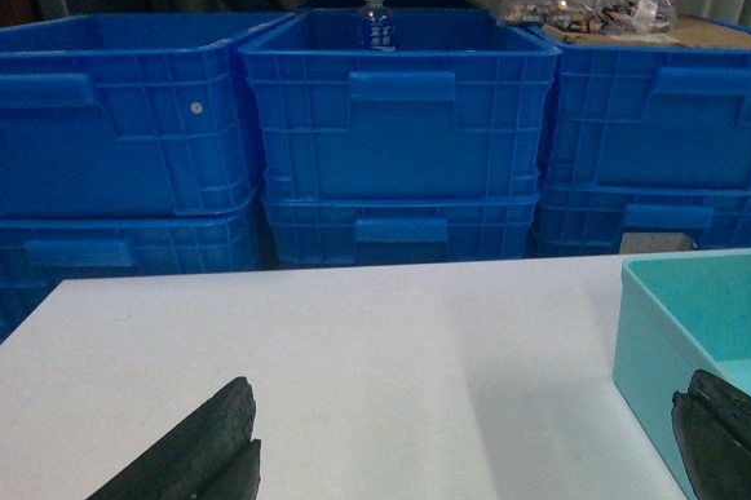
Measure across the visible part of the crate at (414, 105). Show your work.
Real span ~ 28.6 cm
Edges: (259, 105), (542, 105)
Apparent span = 542 - 259 = 283 px
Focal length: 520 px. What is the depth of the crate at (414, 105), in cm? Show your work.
Distance from the camera = focal length * real span / apparent span = 520 * 28.6 / 283 = 52.6 cm
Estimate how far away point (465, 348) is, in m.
0.44
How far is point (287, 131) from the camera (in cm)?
52.8
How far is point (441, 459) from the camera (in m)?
0.34
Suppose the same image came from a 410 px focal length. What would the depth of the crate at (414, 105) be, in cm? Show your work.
Distance from the camera = focal length * real span / apparent span = 410 * 28.6 / 283 = 41.4 cm
